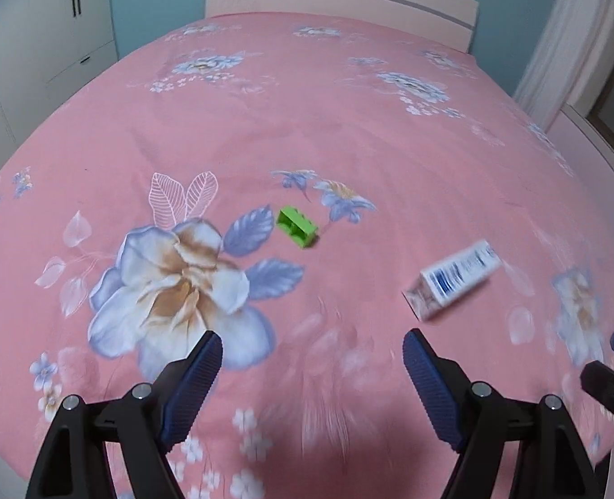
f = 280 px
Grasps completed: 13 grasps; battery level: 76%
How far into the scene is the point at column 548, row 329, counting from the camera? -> approx. 0.257 m
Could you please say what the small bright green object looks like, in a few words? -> A small green plastic block
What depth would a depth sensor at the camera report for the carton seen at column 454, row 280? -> approx. 0.245 m
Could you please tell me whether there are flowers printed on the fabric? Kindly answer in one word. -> Yes
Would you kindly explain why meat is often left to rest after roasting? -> Resting lets the juices settle back through the meat, so it stays moist when it is sliced.
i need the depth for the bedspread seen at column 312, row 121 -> approx. 0.452 m
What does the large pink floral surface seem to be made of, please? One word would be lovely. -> Fabric
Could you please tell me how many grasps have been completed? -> 13 grasps have been completed.
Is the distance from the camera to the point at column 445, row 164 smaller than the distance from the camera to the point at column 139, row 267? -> no
